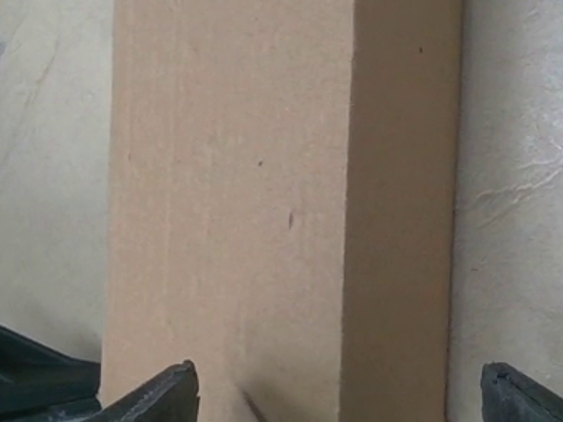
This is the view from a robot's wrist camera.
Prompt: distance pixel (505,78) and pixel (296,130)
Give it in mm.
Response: 62 millimeters

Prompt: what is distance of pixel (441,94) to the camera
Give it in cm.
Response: 17.4 centimeters

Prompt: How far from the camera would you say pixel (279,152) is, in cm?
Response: 15.8 centimeters

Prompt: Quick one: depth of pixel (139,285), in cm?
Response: 19.1 centimeters

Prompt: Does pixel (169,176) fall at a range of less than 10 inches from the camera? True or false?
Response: True

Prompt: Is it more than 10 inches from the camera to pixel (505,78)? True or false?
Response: False

